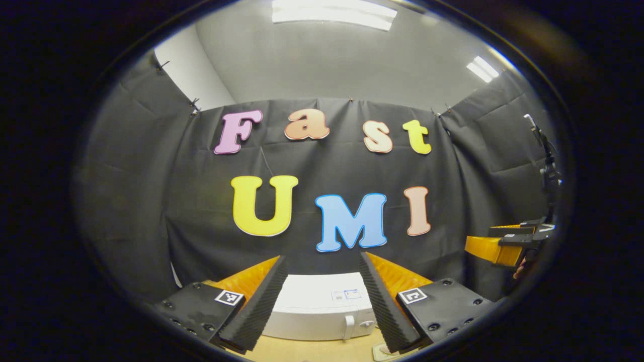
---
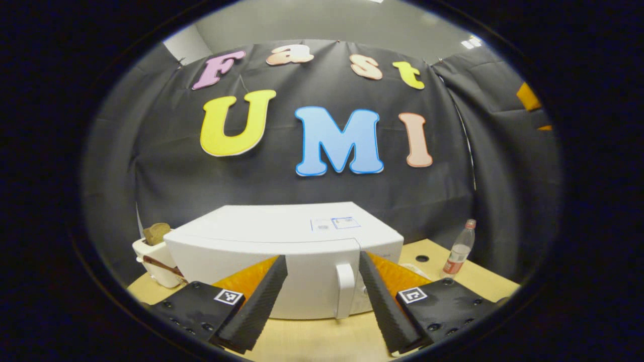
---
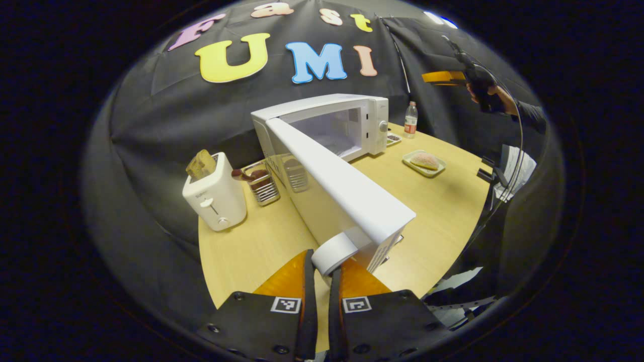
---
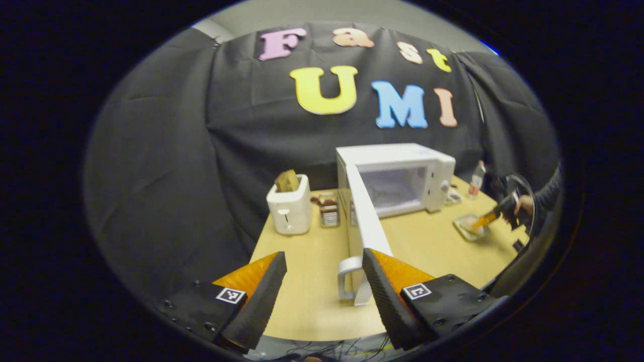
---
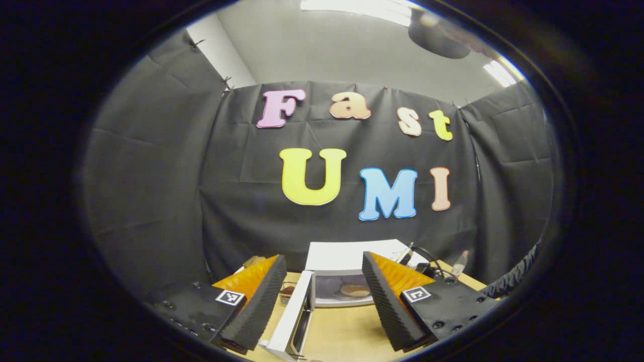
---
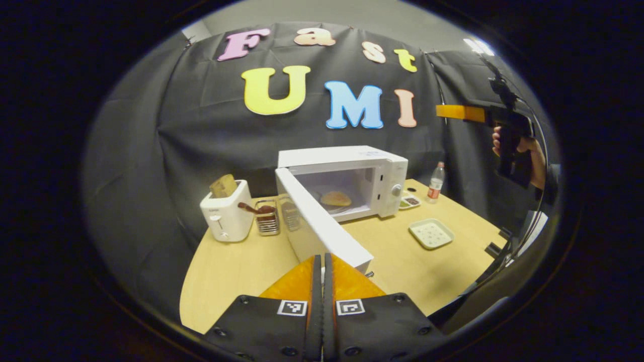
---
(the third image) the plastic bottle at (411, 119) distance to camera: 0.676 m
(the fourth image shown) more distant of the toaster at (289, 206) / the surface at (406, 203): The surface at (406, 203)
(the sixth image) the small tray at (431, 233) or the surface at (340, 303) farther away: The small tray at (431, 233)
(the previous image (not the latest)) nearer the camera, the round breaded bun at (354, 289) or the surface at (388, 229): The round breaded bun at (354, 289)
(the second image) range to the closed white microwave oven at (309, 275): 0.194 m
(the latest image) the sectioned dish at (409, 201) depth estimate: 0.712 m
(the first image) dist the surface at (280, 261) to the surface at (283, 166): 0.730 m
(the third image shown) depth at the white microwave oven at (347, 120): 0.576 m
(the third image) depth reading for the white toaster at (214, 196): 0.330 m
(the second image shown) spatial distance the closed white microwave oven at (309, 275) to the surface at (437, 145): 0.864 m
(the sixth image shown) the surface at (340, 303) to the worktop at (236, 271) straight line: 0.447 m
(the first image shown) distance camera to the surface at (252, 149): 0.846 m
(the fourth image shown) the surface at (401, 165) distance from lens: 0.499 m
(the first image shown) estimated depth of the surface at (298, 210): 0.748 m
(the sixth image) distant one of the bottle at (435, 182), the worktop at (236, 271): The bottle
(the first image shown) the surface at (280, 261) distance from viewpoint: 0.133 m
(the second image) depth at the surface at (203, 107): 0.515 m
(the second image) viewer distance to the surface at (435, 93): 0.704 m
